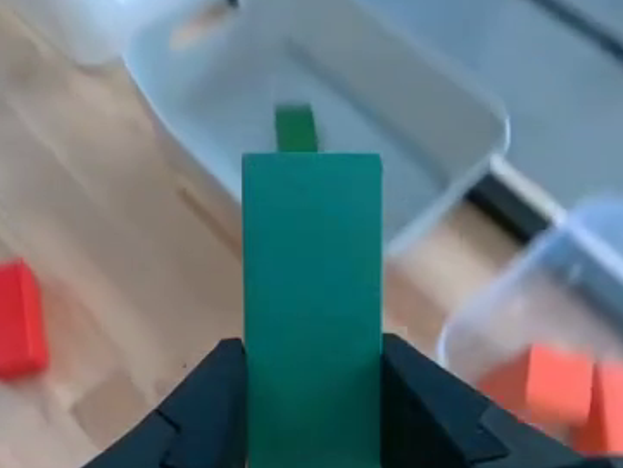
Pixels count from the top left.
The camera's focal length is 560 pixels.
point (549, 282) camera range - 14.4 inches
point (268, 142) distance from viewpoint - 15.5 inches
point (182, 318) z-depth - 13.1 inches
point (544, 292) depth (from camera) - 14.4 inches
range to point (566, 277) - 14.1 inches
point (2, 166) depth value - 14.4 inches
